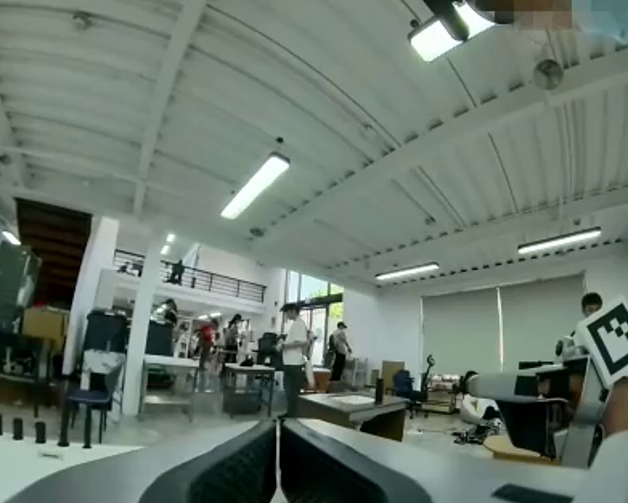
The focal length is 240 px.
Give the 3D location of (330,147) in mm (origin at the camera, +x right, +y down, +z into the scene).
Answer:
(160, -960, 2216)

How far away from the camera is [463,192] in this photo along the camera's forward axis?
260.4 centimetres

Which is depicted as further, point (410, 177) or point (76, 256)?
point (76, 256)

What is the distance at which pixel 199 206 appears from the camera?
3.14 meters

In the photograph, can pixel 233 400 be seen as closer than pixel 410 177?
No

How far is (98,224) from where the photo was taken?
2690 mm

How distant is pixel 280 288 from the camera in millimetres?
4859

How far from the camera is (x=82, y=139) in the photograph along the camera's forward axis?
1.76 metres

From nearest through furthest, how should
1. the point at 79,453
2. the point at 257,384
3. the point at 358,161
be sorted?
1. the point at 79,453
2. the point at 358,161
3. the point at 257,384

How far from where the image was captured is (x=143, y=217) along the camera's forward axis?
9.621 feet

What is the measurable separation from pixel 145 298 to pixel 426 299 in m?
5.37

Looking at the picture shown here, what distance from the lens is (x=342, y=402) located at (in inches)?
55.51

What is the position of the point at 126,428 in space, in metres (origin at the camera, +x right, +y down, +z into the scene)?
(-1.910, 1.763, 1.589)

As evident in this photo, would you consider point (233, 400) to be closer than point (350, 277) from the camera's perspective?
Yes

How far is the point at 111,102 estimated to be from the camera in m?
1.52

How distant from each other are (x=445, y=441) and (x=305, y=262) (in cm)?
371.6

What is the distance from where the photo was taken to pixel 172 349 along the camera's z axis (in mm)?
2879

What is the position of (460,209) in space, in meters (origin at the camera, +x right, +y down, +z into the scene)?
(1.824, -0.566, 2.909)

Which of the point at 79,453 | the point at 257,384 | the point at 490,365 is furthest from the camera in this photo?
the point at 490,365

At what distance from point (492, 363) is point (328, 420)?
4.47 meters

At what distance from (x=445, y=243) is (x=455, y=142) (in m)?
2.03

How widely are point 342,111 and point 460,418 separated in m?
4.89

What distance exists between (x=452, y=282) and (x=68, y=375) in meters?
6.59
